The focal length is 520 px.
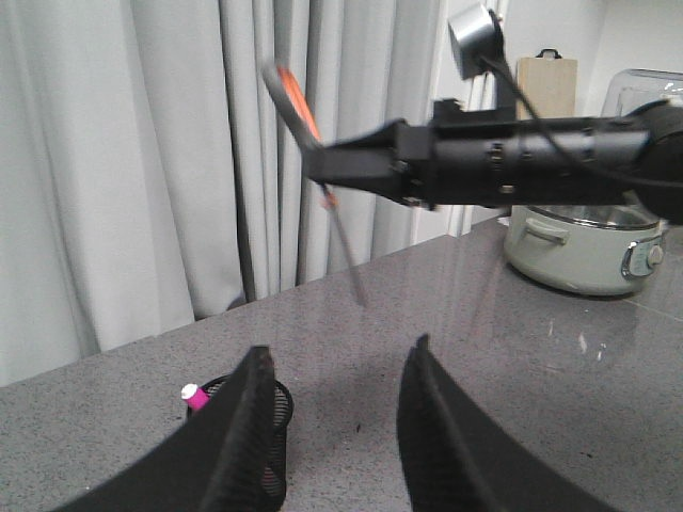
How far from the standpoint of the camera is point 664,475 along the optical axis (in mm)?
548

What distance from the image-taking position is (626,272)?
2.832 ft

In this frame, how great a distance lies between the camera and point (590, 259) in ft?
2.831

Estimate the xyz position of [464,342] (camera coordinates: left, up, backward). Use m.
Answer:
(-0.175, -0.154, -0.752)

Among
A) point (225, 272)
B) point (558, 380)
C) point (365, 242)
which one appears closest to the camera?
point (558, 380)

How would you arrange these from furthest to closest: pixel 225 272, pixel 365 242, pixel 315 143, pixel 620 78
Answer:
pixel 620 78 → pixel 365 242 → pixel 225 272 → pixel 315 143

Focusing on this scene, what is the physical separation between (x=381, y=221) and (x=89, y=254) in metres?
0.538

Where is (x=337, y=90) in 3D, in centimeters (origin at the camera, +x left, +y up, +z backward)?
(0.7, 22.5, -81.7)

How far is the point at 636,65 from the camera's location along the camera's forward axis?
1242 millimetres

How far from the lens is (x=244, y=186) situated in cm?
75.8

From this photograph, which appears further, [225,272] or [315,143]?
[225,272]

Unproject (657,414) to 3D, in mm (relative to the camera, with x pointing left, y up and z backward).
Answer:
(-379, -216, -638)

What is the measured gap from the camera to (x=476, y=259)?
103.6cm

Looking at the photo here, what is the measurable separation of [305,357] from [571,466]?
32.7 cm

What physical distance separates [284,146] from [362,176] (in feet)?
1.584

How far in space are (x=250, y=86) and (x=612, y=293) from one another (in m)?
0.674

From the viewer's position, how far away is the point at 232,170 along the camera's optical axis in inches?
29.18

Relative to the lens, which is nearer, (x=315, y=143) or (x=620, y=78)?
(x=315, y=143)

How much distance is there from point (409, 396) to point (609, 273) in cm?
85.9

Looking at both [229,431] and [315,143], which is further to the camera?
[315,143]

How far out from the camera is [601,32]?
4.251 ft

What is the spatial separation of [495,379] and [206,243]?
1.435ft

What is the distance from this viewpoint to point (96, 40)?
53.9 centimetres
